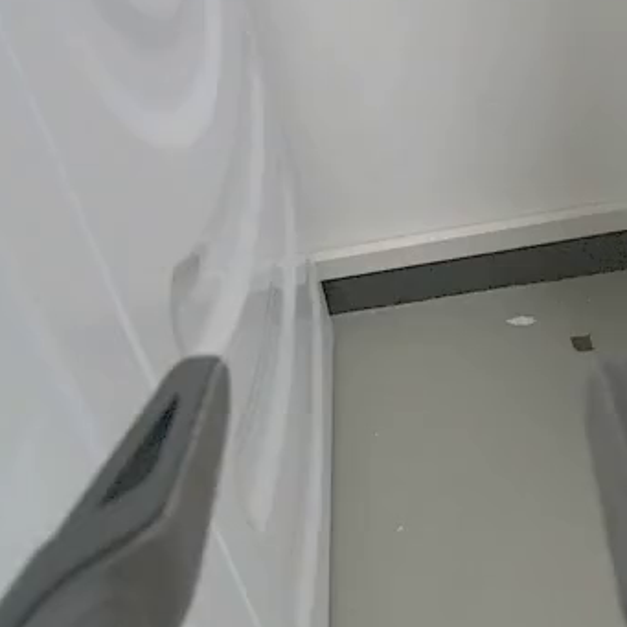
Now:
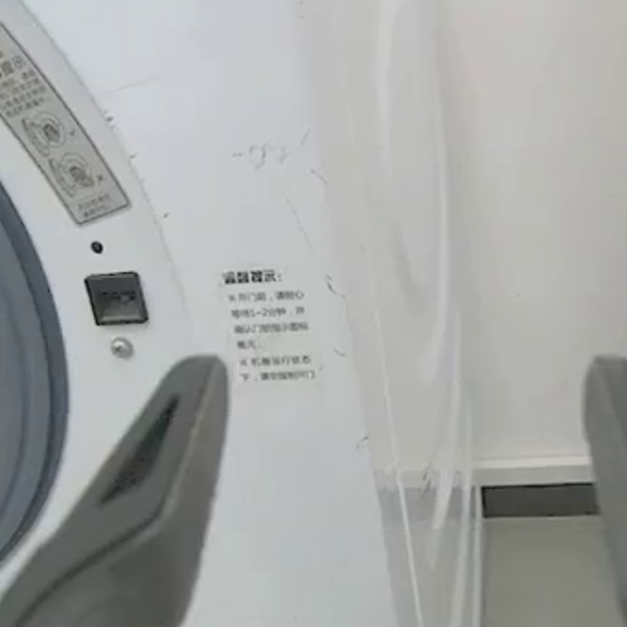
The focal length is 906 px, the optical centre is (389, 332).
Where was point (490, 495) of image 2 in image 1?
[332, 289]
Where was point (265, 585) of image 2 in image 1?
out of view
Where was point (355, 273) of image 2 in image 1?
out of view
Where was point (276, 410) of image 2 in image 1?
out of view
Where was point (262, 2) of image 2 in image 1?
out of view
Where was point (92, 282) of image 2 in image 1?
out of view
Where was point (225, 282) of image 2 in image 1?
out of view
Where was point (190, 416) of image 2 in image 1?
on the gripper
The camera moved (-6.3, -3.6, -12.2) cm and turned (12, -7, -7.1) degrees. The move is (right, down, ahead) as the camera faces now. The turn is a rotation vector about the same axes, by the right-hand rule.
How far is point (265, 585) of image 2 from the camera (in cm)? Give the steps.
Match in image 1: out of view, so can't triangulate
Depth by eye ≈ 39.7 cm
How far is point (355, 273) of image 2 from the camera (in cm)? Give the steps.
Match in image 1: out of view, so can't triangulate
Depth by eye ≈ 35.2 cm
